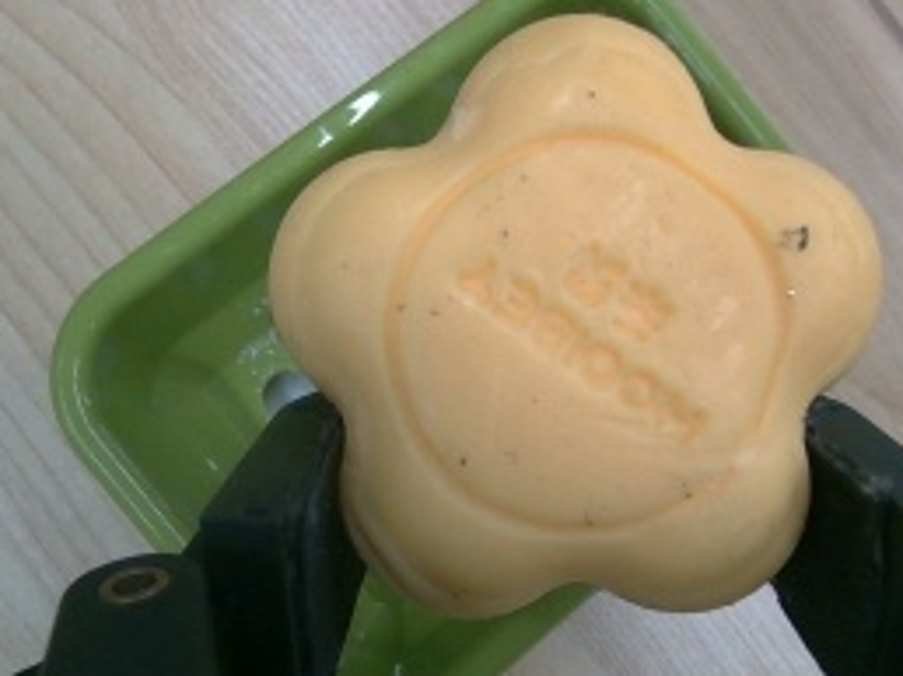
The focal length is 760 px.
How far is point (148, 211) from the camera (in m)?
0.156
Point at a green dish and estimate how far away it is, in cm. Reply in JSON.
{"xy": [169, 355], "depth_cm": 13.9}
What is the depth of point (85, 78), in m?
0.158
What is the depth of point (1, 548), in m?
0.151
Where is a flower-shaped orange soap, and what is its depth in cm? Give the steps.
Position in the image: (575, 281)
Edge pixels: (434, 141), (761, 583)
Size in pixels = sqrt((761 - 434)^2 + (583 - 141)^2) = 550 px
Real size: about 5.2 cm
Depth = focal length * real size / size in pixels = 760 * 5.2 / 550 = 7.2 cm
